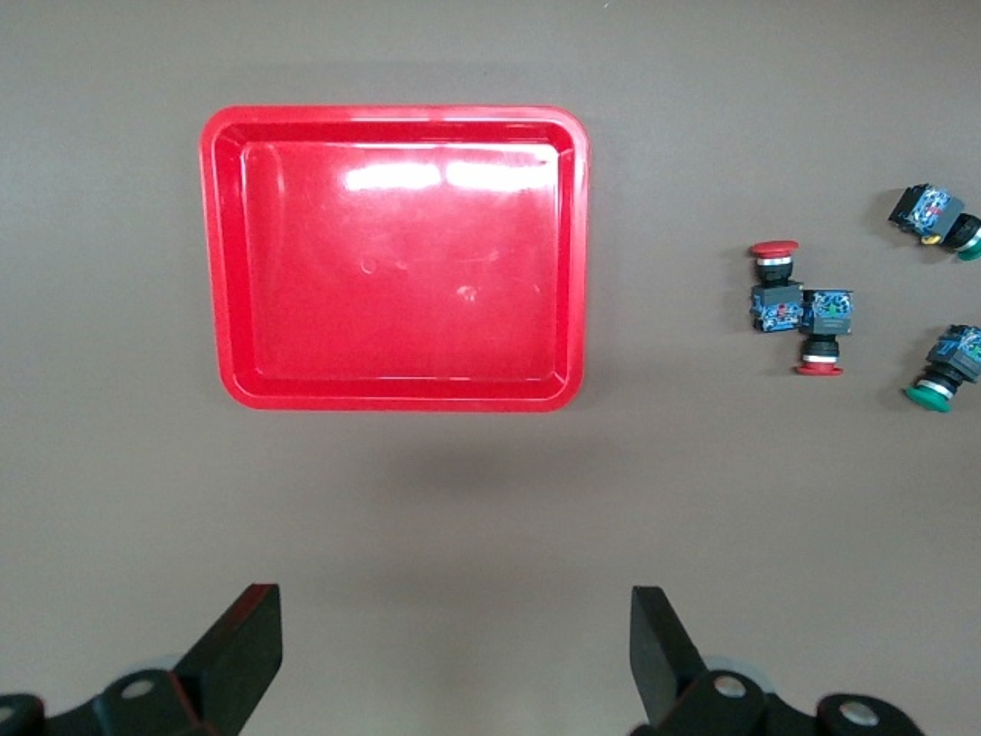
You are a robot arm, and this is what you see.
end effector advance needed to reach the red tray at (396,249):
39.2 cm.
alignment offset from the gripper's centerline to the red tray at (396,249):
8.1 cm left, 14.3 cm up.
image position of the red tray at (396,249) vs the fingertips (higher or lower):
Higher.
